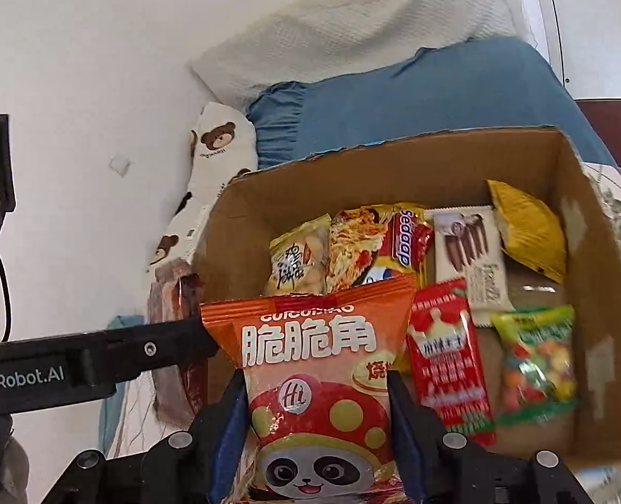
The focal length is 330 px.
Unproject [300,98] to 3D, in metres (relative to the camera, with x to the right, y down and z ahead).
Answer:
(-0.047, -0.706, 1.384)

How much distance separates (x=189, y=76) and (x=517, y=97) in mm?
1472

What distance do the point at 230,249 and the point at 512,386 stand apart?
11.71 inches

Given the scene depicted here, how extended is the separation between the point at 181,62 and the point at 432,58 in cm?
119.0

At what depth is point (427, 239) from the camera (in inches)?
11.42

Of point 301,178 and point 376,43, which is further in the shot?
point 376,43

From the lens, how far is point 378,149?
27.6cm

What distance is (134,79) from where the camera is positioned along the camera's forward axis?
1.154 metres

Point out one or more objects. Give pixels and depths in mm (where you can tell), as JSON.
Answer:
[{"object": "orange panda packet", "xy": [319, 384], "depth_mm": 99}, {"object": "box", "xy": [603, 305]}]

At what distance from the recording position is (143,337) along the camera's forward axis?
0.357ft

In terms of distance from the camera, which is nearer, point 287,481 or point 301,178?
point 287,481

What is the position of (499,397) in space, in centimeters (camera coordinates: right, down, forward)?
(14.8, 10.9, 20.5)

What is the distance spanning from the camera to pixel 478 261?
25.5 cm

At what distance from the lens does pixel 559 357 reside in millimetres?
180

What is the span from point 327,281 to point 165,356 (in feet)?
0.694

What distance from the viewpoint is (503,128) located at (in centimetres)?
22.7

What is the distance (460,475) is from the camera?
0.054m

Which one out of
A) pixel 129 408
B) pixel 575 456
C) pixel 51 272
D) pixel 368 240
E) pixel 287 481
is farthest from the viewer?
pixel 51 272
